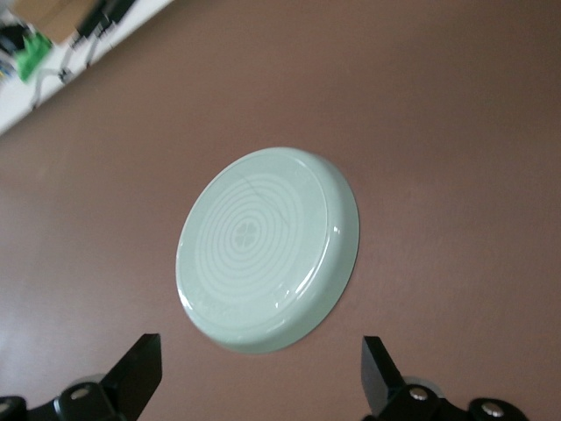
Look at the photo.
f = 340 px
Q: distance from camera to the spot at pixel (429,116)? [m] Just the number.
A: 0.255
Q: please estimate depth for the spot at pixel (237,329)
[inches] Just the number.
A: 9.7
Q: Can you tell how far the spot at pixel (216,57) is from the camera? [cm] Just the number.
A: 45.8
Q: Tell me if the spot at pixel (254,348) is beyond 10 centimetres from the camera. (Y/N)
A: Y
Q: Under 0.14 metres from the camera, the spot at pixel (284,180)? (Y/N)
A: N
